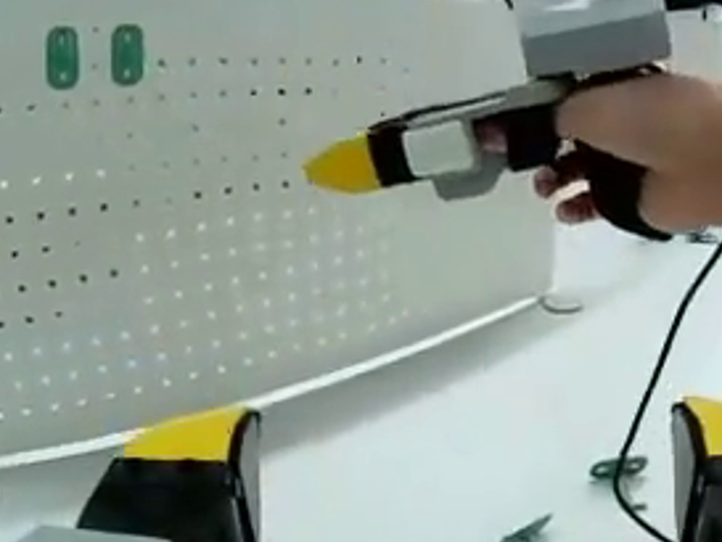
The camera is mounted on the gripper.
Seen from the camera, the spot at <630, 379> lies at a depth of 51 centimeters.
When the spot at <583, 11> and the spot at <59, 186> are compared by camera distance, the farther is the spot at <59, 186>.
The photo places the spot at <136, 80> at a depth of 38 centimeters.
Measured from the camera, the spot at <1, 263> is 36 centimeters away.
Measured point to point, the spot at <630, 379> and the spot at <141, 363> are 46 centimeters apart.
Depth comparison of the spot at <458, 263> and the spot at <141, 363>: the farther is the spot at <458, 263>.
